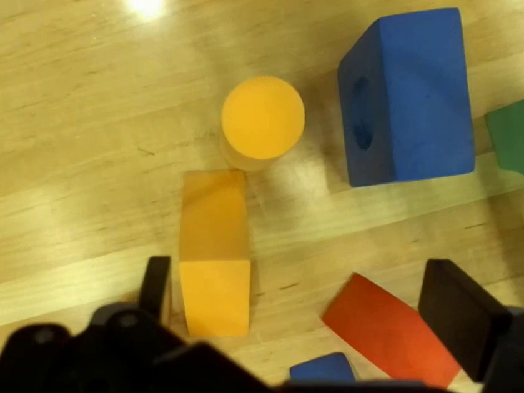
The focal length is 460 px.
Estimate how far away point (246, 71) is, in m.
0.282
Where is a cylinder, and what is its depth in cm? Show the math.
Position in the image: (263, 120)
Opposite edges: (221, 118), (305, 118)
Span in the image = 305 - 221 = 84 px
Actual span ~ 3.8 cm
Distance from the camera = focal length * actual span / span in the image = 460 * 3.8 / 84 = 20.8 cm
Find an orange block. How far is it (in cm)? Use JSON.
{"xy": [215, 274], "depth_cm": 24.1}
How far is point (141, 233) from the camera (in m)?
0.286
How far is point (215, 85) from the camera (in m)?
0.283
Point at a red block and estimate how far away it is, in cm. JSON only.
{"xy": [385, 330], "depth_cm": 24.7}
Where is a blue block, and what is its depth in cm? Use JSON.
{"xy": [429, 99], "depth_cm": 20.5}
